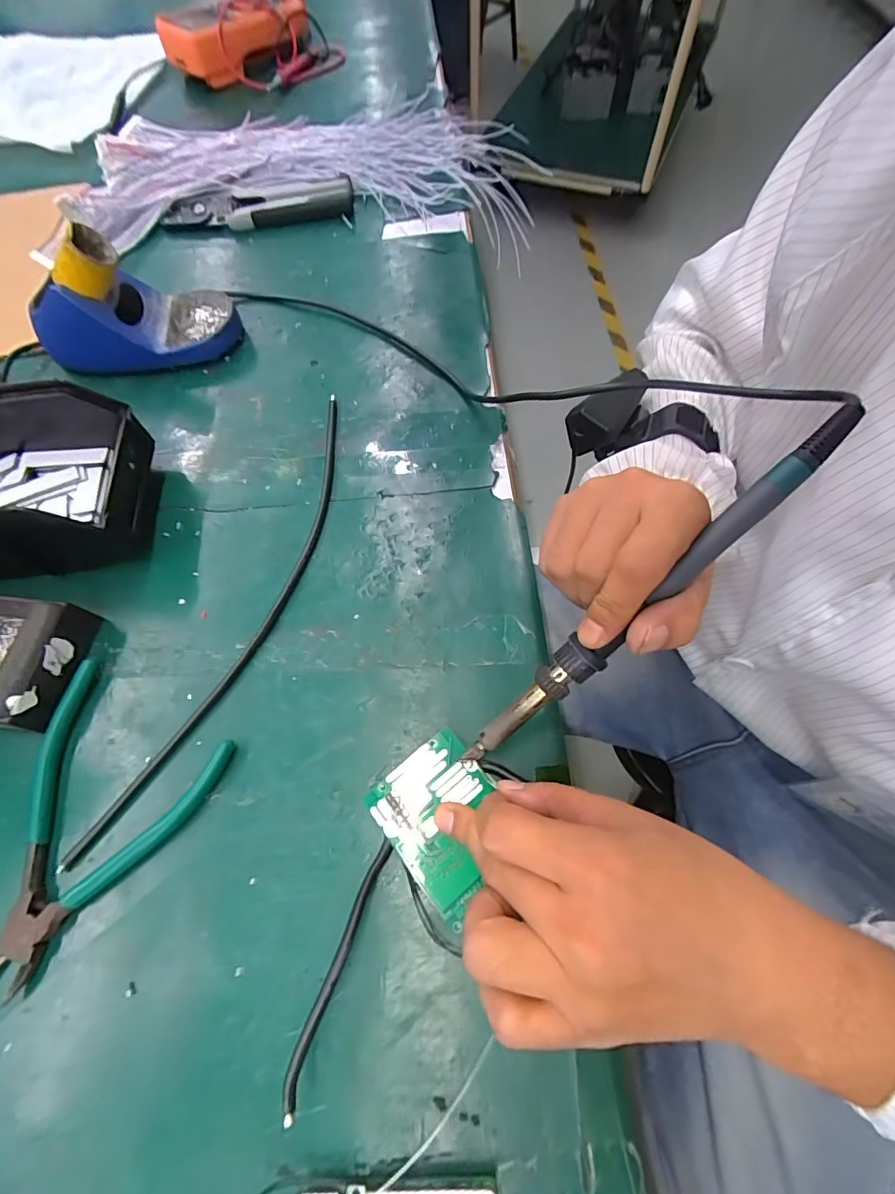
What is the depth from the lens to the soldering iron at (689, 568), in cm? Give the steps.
Edges: (463, 759), (853, 396)
Physical span across the line of sight ≈ 25.2 cm
Span in pixels = √((853 - 463)² + (759 - 396)²) = 533 px
Focal length ≈ 490 px
Depth = focal length × physical span / span in pixels = 490 × 25.2 / 533 = 23.2 cm
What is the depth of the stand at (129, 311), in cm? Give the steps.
Edges: (56, 250), (242, 342)
Physical span across the line of sight ≈ 17.1 cm
Span in pixels = √((242 - 56)² + (342 - 250)²) = 208 px
Depth = focal length × physical span / span in pixels = 490 × 17.1 / 208 = 40.3 cm
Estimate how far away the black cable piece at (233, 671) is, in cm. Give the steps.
Edges: (336, 399), (61, 874)
Physical span across the line of sight ≈ 36.2 cm
Span in pixels = √((336 - 61)² + (874 - 399)²) = 549 px
Depth = focal length × physical span / span in pixels = 490 × 36.2 / 549 = 32.3 cm
